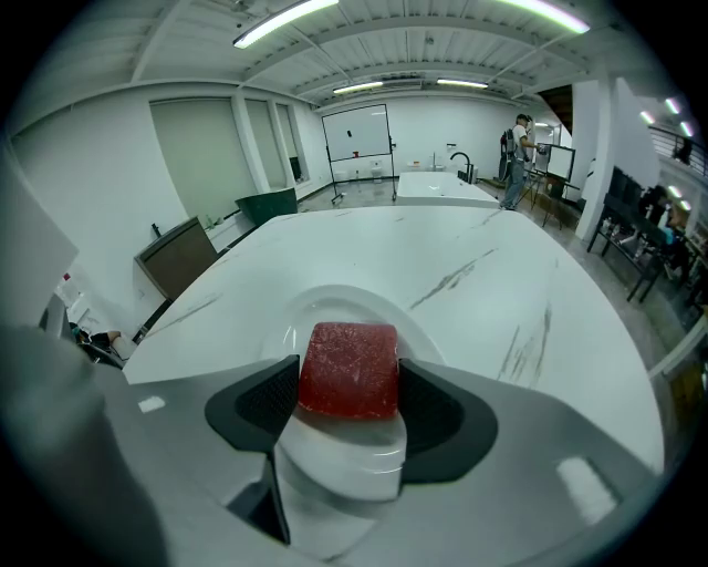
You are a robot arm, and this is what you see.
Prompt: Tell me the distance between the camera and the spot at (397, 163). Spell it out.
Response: Four hundred twenty-five centimetres.

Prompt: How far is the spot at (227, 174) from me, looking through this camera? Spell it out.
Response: Two hundred thirty-eight centimetres.

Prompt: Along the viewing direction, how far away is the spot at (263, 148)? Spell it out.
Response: Two hundred ninety-three centimetres.

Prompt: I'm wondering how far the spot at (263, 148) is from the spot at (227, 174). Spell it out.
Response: One hundred sixteen centimetres.

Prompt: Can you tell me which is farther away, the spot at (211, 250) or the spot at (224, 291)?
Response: The spot at (211, 250).

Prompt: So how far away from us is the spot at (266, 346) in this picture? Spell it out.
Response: Fifteen centimetres.

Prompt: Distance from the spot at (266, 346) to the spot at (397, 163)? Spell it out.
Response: Five hundred fifty-four centimetres.

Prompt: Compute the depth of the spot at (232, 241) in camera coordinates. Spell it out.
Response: Two hundred fifty-six centimetres.

